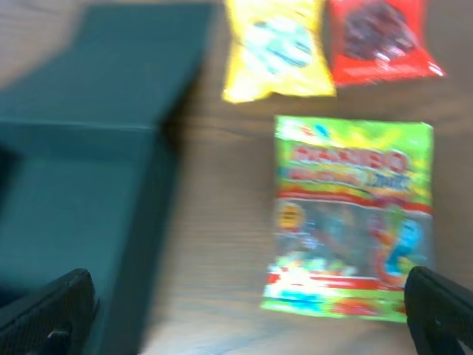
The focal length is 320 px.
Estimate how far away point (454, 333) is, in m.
0.07
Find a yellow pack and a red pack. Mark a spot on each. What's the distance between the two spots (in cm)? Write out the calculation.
Yellow pack: pixel (277, 63), depth ≈ 34.2 cm
Red pack: pixel (379, 54), depth ≈ 32.9 cm
Difference in the image plane ≈ 10.5 cm
Depth difference = 34.2 - 32.9 = 1.3 cm
Straight-line distance = √(difference in the image plane² + depth difference²) = √(10.5² + 1.3²) = 10.6 cm
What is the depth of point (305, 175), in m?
0.30
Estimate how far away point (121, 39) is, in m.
0.41
